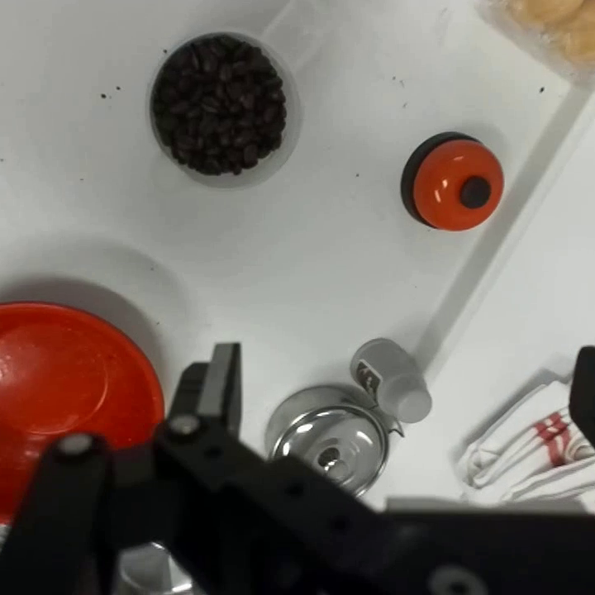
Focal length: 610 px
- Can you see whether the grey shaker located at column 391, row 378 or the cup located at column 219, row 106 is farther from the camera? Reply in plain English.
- Between the cup located at column 219, row 106 and the grey shaker located at column 391, row 378, the one that lies farther from the camera is the grey shaker.
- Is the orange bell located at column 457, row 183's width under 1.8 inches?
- no
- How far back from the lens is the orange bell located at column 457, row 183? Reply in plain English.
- In camera coordinates, the orange bell located at column 457, row 183 has a depth of 15.9 inches.
